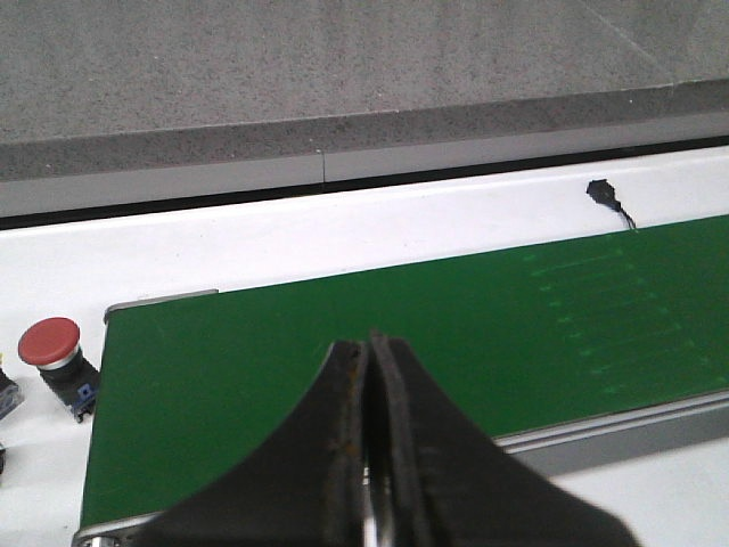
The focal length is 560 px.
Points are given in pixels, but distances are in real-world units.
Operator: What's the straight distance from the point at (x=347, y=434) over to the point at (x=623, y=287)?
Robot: About 386 mm apart.
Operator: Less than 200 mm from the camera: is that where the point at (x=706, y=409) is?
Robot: no
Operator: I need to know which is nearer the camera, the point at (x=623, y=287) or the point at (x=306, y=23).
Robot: The point at (x=623, y=287) is closer to the camera.
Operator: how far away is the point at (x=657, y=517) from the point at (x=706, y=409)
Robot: About 77 mm apart.
